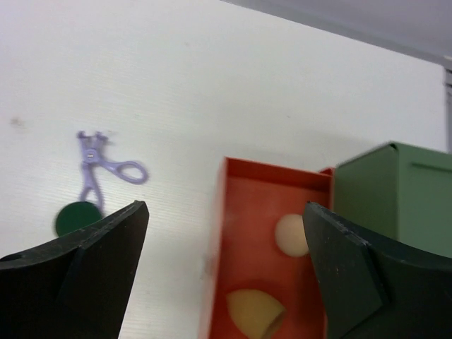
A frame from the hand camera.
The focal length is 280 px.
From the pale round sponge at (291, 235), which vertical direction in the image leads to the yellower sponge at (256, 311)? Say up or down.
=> down
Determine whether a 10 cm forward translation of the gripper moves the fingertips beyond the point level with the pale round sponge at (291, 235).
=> Yes.
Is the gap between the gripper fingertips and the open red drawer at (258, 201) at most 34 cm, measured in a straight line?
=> Yes.
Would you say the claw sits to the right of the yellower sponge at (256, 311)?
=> No.
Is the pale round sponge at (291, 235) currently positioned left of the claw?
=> No.
